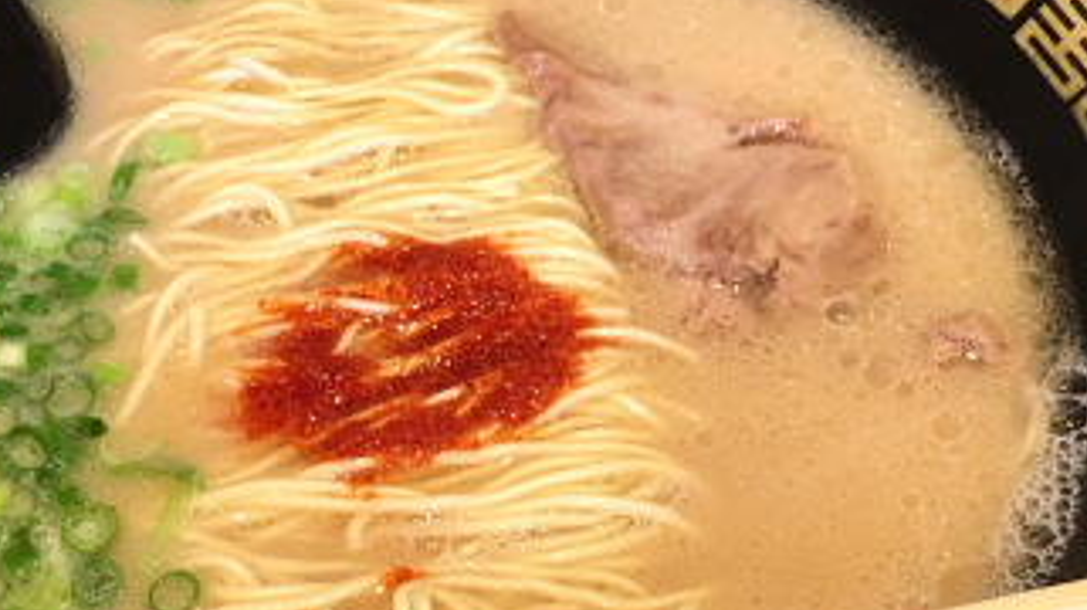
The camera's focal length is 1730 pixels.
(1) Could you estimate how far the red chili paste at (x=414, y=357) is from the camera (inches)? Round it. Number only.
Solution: 8
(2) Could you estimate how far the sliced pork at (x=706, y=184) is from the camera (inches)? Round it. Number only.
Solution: 8
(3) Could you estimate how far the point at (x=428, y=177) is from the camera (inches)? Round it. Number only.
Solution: 9
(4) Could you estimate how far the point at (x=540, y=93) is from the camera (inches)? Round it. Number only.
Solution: 9
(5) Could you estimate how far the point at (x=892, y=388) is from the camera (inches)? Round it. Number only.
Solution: 8
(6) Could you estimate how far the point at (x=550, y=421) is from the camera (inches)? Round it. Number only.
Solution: 8
